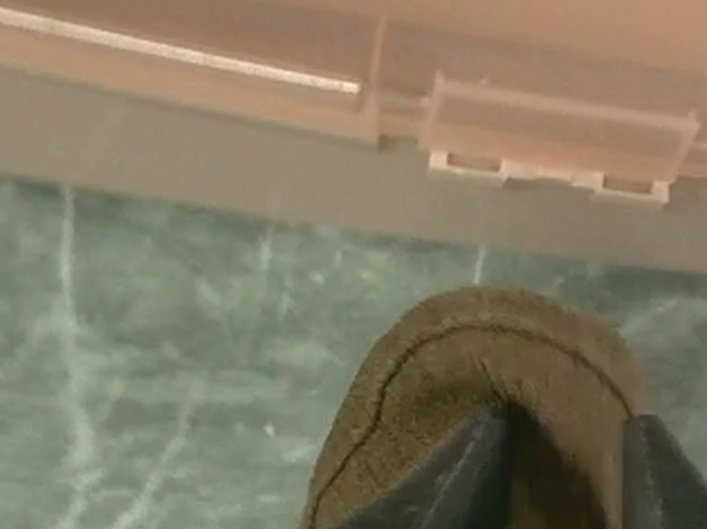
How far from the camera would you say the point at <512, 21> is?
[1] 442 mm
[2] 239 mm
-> [2]
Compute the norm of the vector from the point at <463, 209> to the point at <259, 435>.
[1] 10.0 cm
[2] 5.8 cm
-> [1]
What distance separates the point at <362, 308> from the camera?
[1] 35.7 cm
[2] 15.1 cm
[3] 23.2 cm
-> [1]
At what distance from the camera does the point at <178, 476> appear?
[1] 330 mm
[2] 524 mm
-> [1]
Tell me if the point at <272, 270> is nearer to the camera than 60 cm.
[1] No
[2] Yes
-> [2]
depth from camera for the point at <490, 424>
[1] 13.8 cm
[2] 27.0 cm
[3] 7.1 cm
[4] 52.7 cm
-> [1]
